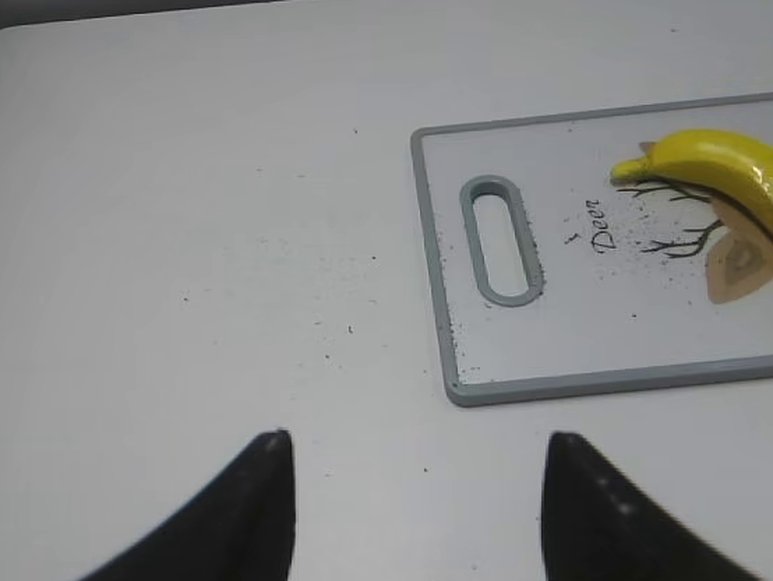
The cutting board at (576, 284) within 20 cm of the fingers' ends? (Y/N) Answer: N
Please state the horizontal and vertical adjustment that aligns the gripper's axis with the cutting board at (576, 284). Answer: right: 9.8 cm and down: 6.0 cm
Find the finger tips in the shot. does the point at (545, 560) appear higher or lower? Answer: lower
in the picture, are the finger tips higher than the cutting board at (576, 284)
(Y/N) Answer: N
